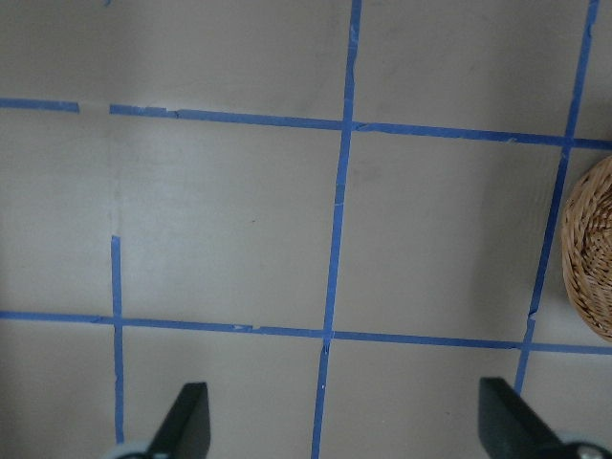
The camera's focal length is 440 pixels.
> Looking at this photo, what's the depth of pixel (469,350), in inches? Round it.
~21 in.
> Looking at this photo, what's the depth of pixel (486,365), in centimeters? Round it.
~54 cm.
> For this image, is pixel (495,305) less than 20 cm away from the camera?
No.
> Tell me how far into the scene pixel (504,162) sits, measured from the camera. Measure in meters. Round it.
~0.48 m.
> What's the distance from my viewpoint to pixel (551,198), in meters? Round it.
~0.49 m.
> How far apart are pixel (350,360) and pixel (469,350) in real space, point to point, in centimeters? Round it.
~14 cm.
